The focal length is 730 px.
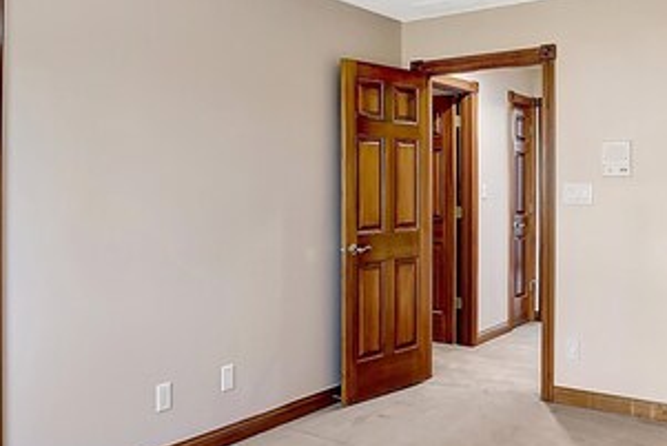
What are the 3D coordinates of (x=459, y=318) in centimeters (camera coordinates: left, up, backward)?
(-103, -78, -610)

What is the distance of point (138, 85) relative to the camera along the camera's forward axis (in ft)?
10.3

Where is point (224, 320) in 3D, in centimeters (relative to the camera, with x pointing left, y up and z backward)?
(55, -49, -367)

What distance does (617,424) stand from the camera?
4043mm

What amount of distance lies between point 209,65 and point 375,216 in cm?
149

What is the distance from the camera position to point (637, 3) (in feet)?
13.4

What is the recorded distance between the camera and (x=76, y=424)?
117 inches

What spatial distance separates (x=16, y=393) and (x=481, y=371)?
3.33 meters

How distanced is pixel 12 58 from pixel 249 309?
68.9 inches

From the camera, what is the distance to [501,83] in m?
6.48

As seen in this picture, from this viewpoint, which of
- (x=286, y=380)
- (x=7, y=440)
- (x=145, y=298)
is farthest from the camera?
(x=286, y=380)

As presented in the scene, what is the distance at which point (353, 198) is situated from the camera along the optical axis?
4.30 m

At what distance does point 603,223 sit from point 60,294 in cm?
297

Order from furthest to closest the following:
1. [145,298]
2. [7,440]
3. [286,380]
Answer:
[286,380] → [145,298] → [7,440]

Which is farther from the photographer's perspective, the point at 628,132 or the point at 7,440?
the point at 628,132

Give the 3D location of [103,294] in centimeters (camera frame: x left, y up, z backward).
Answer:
(98, -30, -306)

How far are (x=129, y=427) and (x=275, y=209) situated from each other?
1.37 meters

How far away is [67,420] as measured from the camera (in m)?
2.95

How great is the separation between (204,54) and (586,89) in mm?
2237

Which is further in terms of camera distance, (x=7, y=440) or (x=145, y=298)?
(x=145, y=298)

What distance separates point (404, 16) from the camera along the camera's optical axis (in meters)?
4.83

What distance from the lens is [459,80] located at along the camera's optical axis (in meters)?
5.75
